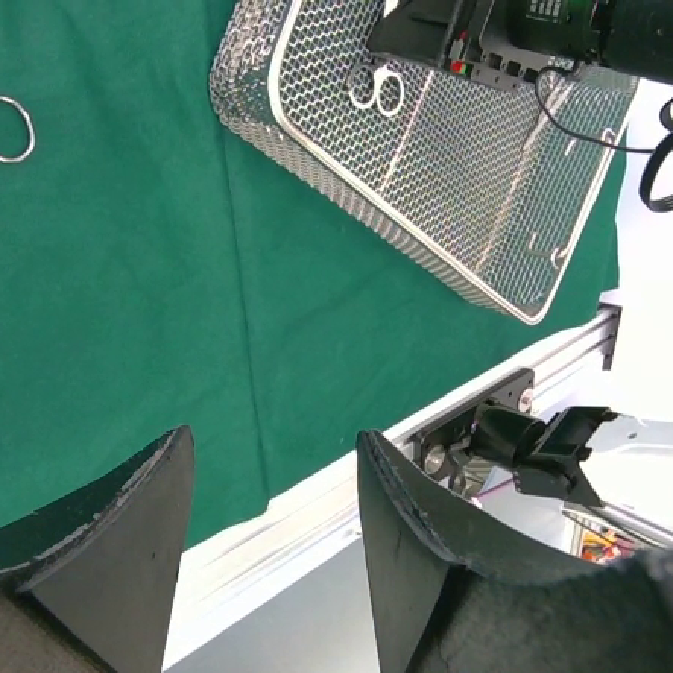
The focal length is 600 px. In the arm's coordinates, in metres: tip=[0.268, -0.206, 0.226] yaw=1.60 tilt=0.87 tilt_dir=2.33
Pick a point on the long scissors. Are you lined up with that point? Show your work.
Long scissors: pixel (383, 76)
Spot straight below the gripper: (19, 296)
Offset right in the image ≈ 0.254 m
Offset up in the image ≈ 0.118 m
Image right, in the arm's axes = (cos(yaw), sin(yaw)) = (cos(1.60), sin(1.60)) = (-0.029, 1.000)
Image up, in the arm's axes = (-sin(yaw), cos(yaw)) = (-1.000, -0.029)
Move = offset right * image right + offset up * image up = 0.254 * (-0.029, 1.000) + 0.118 * (-1.000, -0.029) = (-0.125, 0.251) m
Goal = tip + move = (0.268, -0.206) + (-0.125, 0.251) = (0.143, 0.045) m
Length of the move = sqrt((-0.125)^2 + 0.251^2) = 0.280 m
Lined up (within 0.02 m)? 0.280 >= 0.02, so no
